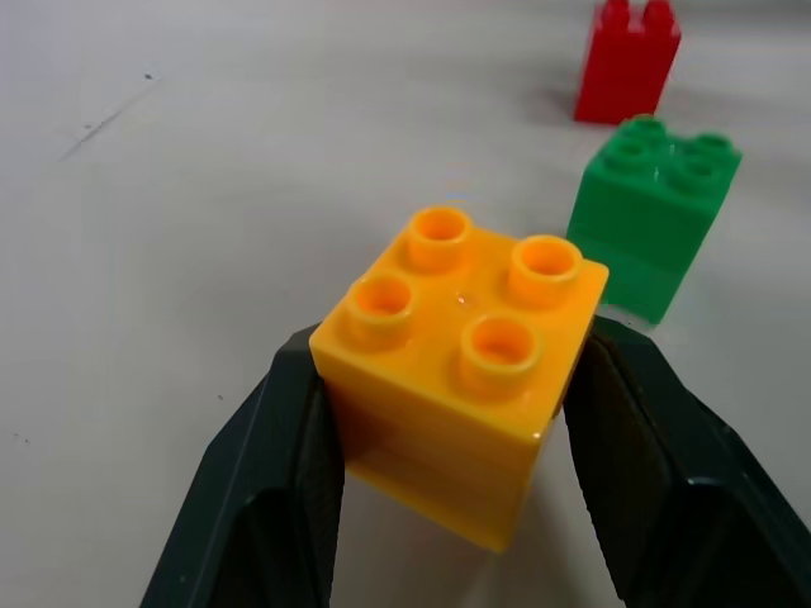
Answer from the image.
1. Going by the photo, to move the small studded yellow-orange plastic cube @ (446, 354) to where the studded green cube @ (654, 189) is, would you go right or left?
right
2. If the robot picked up the small studded yellow-orange plastic cube @ (446, 354) and carried it to the studded green cube @ (654, 189), would that object end up farther from the camera or closer to it than where it started?
farther
3. Looking at the gripper camera image, is the small studded yellow-orange plastic cube @ (446, 354) narrower than 5 centimeters? Write 1 for yes and 0 for no.
1
4. In the image, to move the studded green cube @ (654, 189) to the small studded yellow-orange plastic cube @ (446, 354), is the direction down or up?
down
